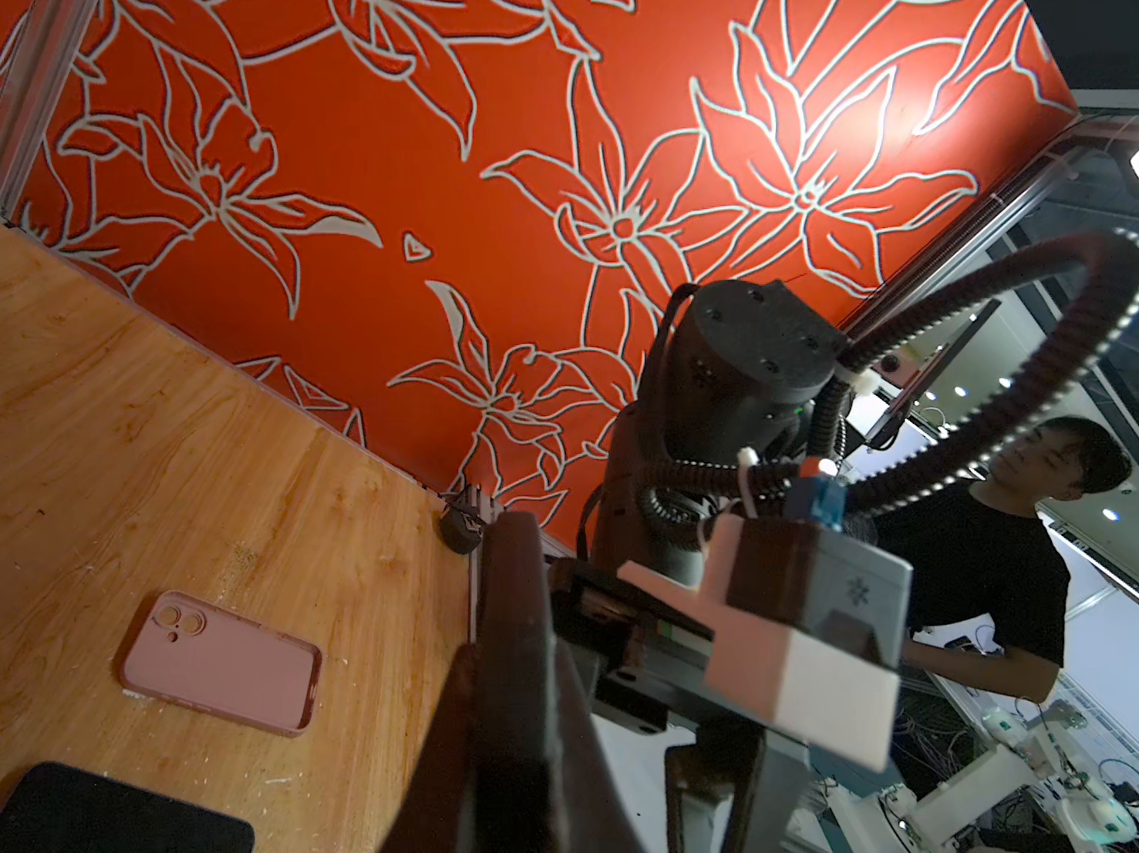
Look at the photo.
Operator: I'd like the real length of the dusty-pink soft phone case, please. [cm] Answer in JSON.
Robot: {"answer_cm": 15.2}
